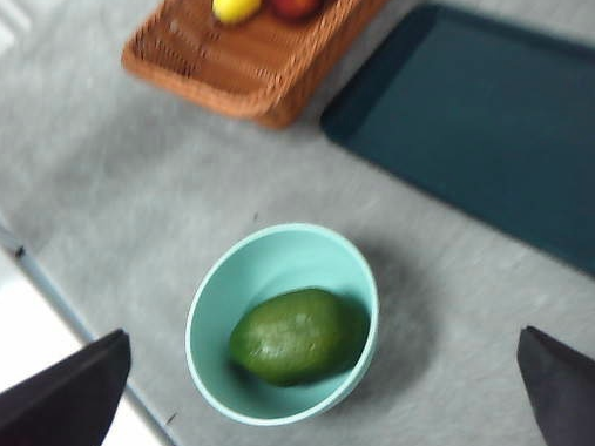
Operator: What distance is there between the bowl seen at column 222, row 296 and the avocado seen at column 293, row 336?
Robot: Roughly 6 cm.
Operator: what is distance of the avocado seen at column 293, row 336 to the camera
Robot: Roughly 30 cm.
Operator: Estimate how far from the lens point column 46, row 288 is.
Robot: Roughly 47 cm.
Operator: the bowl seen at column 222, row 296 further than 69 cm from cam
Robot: No.
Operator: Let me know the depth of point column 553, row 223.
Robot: Roughly 33 cm.
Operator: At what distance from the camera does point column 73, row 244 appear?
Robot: Roughly 48 cm.
